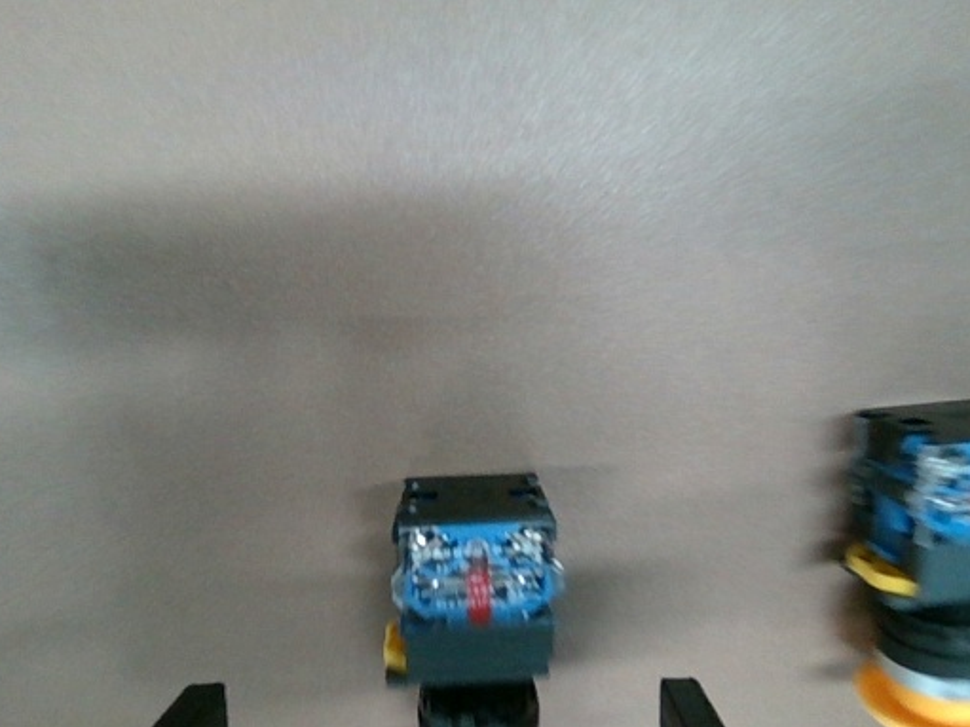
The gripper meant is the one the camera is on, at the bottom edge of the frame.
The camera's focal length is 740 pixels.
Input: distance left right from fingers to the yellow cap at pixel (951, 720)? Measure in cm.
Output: The arm's lateral step to align the jaws with the yellow cap at pixel (951, 720) is 11.9 cm to the right.
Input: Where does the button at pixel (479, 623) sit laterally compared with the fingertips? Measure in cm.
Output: Laterally, the button at pixel (479, 623) lies away from the gripper tips by 0.8 cm to the right.
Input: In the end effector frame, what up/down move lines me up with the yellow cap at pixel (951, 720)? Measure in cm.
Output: In the end effector's frame, the yellow cap at pixel (951, 720)'s up/down displacement from the approach line is 1.0 cm down.
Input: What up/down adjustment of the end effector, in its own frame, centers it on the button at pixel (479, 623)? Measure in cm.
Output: To line the gripper up with the button at pixel (479, 623) in its own frame, it must move 1.9 cm up.
